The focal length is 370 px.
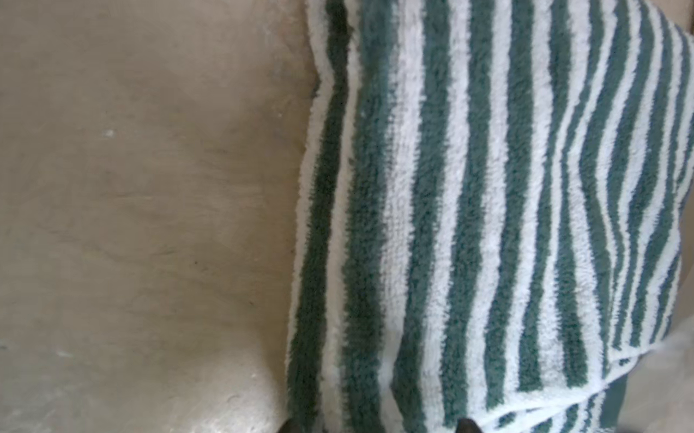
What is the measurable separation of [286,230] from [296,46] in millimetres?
56

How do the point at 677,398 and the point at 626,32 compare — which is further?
the point at 677,398

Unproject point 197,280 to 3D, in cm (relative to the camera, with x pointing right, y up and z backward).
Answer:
(-4.4, -1.8, -11.4)

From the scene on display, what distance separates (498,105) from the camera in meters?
0.10

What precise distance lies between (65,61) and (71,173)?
0.086ft

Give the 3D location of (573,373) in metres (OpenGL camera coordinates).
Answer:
(0.084, -0.054, -0.125)

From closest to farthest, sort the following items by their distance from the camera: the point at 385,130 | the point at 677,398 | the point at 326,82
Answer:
the point at 385,130 → the point at 326,82 → the point at 677,398

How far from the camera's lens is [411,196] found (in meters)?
0.10

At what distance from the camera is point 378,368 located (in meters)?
0.10

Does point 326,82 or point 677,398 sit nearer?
point 326,82

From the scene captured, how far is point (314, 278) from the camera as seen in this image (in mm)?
110

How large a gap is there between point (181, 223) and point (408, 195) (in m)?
0.07

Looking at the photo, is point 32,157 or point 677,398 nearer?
point 32,157

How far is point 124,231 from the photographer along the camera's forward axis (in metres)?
0.11

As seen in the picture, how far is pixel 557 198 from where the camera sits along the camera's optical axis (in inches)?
4.62

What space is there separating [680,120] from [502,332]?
0.12m

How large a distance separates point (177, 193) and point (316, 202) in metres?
0.04

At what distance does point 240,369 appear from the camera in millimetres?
119

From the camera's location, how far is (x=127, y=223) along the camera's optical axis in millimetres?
107

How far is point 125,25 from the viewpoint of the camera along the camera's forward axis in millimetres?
106

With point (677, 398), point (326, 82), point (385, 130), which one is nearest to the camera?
point (385, 130)

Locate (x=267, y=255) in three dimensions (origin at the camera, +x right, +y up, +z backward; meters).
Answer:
(-0.025, -0.012, -0.121)

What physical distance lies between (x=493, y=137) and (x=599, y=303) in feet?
0.25
